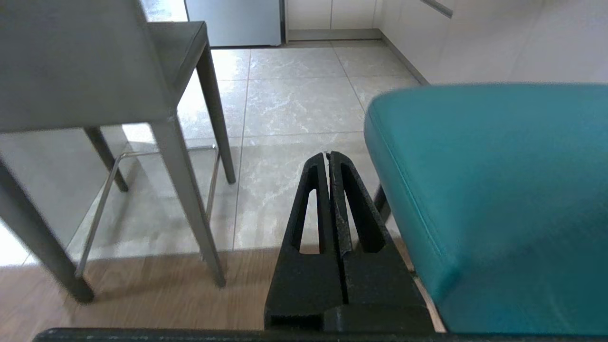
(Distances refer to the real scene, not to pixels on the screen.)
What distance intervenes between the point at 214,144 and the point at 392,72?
1.185 meters

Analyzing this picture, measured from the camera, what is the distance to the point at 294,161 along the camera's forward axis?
1246 mm

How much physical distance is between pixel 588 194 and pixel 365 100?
1434 mm

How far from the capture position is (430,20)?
1513 millimetres

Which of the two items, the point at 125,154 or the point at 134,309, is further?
the point at 125,154

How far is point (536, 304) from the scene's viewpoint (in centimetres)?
15.0

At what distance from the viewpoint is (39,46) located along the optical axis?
38.9 cm

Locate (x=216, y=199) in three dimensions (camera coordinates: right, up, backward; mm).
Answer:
(-312, -98, -1080)

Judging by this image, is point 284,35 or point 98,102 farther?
point 284,35

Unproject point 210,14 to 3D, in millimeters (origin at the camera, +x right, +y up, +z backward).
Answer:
(-621, 1030, -2010)

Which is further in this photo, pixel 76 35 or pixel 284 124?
pixel 284 124

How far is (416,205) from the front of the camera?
10.98 inches

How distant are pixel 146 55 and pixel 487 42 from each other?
117.1cm

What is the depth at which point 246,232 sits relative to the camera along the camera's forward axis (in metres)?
0.978

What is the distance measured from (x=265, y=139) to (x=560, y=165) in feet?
3.777

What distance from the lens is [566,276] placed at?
0.133 m

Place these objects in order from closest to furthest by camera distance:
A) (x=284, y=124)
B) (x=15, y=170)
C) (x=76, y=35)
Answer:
(x=76, y=35)
(x=15, y=170)
(x=284, y=124)

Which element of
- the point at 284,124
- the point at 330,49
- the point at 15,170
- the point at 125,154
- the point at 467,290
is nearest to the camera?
the point at 467,290

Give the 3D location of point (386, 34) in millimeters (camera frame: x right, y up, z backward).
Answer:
(559, 944, -2113)

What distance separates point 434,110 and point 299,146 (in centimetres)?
96.2

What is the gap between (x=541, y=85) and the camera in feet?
1.389

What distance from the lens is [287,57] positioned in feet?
6.730

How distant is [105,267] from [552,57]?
1.400 m
